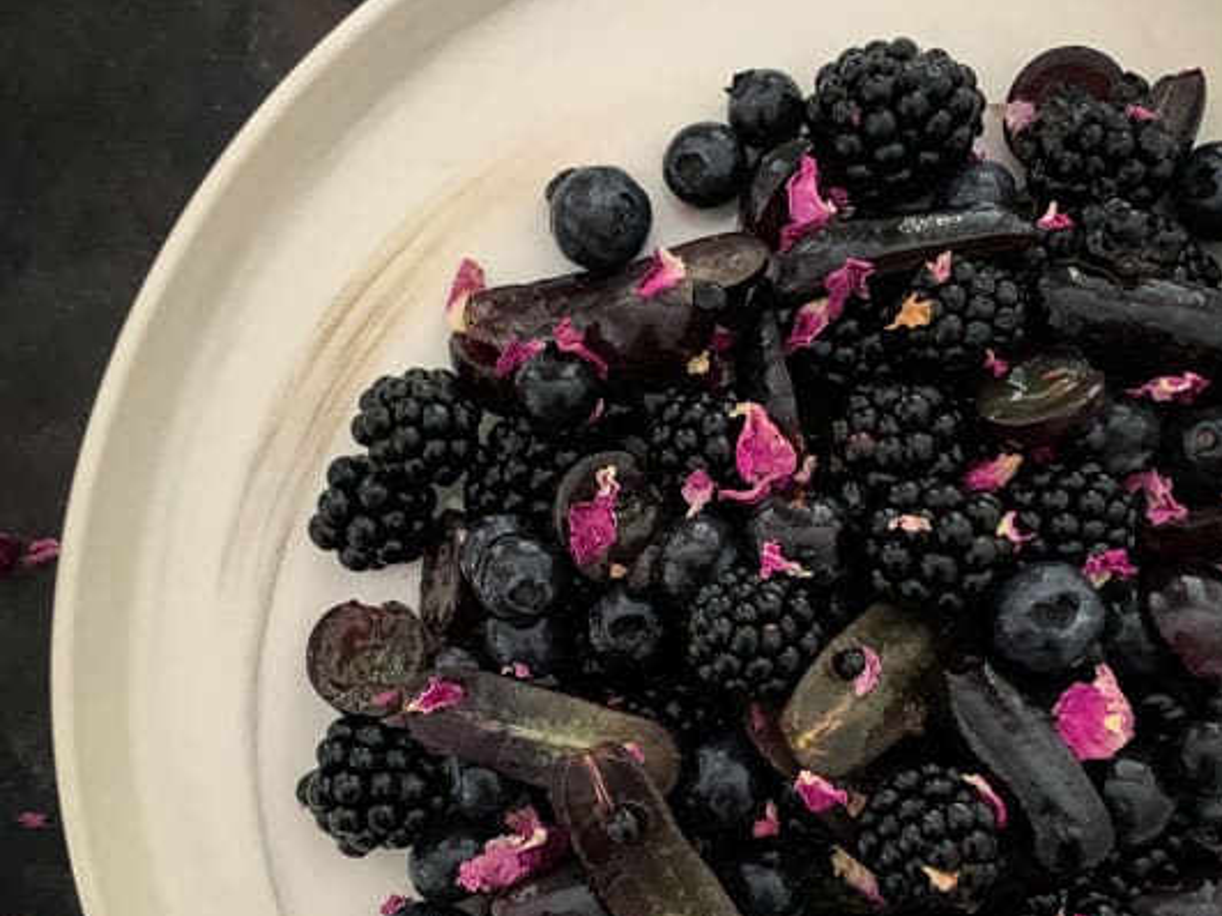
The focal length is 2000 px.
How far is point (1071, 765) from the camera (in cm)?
24.8
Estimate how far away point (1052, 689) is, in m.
0.256
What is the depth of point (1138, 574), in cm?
26.0
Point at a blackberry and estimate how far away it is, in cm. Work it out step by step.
Pixel: (894, 118)
Endpoints: (811, 130), (981, 107)
Size in pixels = √((981 − 811)² + (130 − 107)²) = 172 px
Physical size ≈ 2.2 cm
Depth = focal length × physical size ÷ size in pixels = 2000 × 2.2 ÷ 172 = 25.6 cm
